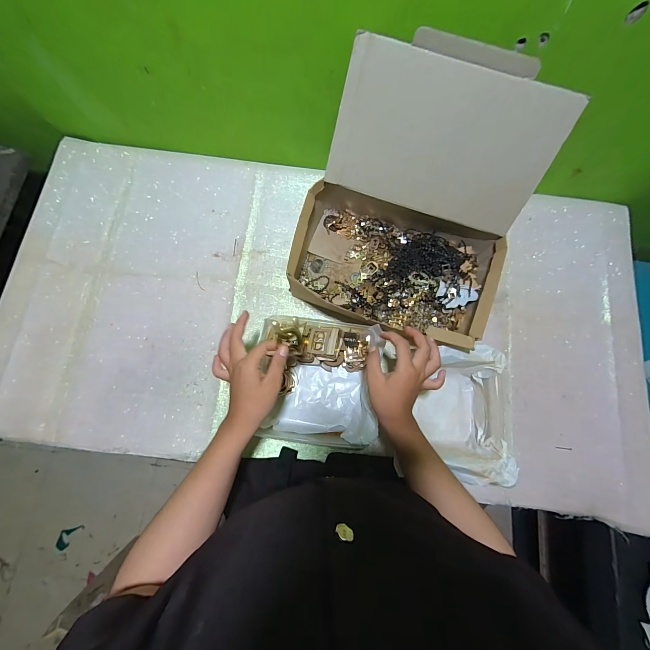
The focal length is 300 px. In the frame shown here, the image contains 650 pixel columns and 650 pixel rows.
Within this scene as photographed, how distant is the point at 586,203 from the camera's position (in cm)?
61.0

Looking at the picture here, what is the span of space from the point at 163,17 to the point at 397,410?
0.608m

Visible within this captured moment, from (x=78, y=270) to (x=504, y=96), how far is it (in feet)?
2.493

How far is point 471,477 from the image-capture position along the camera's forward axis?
460 mm

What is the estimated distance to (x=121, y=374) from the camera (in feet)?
1.790

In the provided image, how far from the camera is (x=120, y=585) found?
0.967ft

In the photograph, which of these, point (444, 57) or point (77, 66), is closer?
point (444, 57)

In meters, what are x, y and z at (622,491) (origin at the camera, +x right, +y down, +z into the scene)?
(0.497, 0.278, 0.509)

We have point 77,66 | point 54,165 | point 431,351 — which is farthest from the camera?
point 54,165

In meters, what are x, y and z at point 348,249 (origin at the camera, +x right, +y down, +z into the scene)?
(0.047, -0.148, 0.598)

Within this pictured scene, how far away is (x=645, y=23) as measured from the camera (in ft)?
1.216

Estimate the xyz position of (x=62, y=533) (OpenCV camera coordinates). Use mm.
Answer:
(-955, 759, 1108)

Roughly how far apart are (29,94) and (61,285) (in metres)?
0.346

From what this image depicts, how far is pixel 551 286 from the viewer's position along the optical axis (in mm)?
587

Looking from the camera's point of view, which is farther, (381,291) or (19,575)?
(19,575)

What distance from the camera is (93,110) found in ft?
1.881

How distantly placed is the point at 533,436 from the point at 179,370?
64.5 centimetres

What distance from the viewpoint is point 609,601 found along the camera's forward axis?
579 millimetres

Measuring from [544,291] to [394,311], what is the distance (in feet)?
1.007

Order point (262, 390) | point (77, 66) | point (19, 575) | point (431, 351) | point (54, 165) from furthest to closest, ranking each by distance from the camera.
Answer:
point (19, 575) → point (54, 165) → point (77, 66) → point (431, 351) → point (262, 390)

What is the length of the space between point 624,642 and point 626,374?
1.586 ft

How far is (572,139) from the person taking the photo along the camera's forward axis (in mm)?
527

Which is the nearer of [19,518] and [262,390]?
[262,390]
